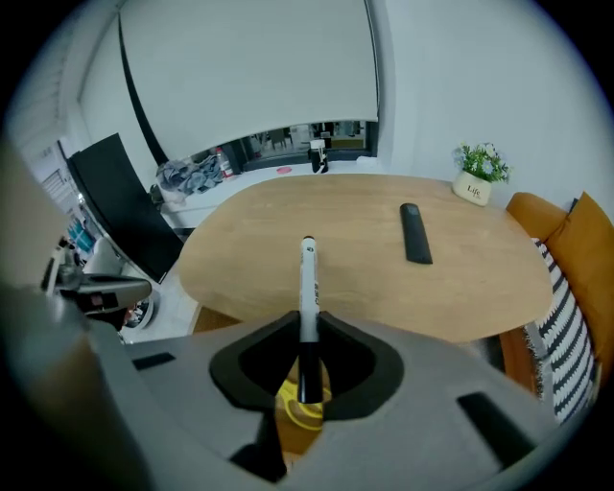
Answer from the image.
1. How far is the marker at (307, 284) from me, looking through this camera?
roughly 5.0 inches
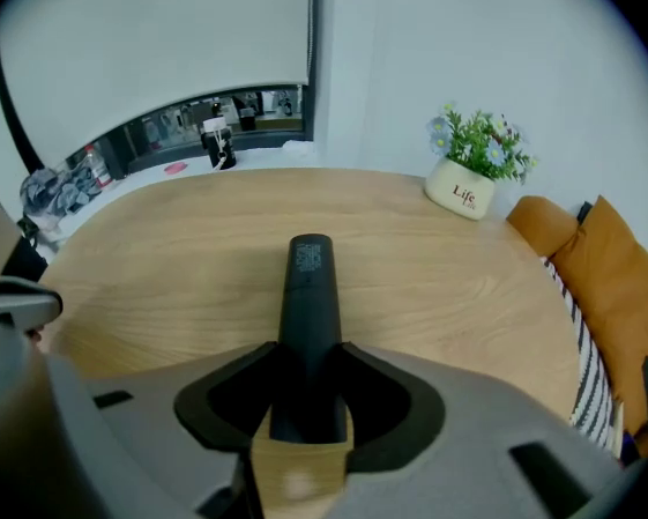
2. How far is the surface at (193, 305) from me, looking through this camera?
roughly 4.9 inches
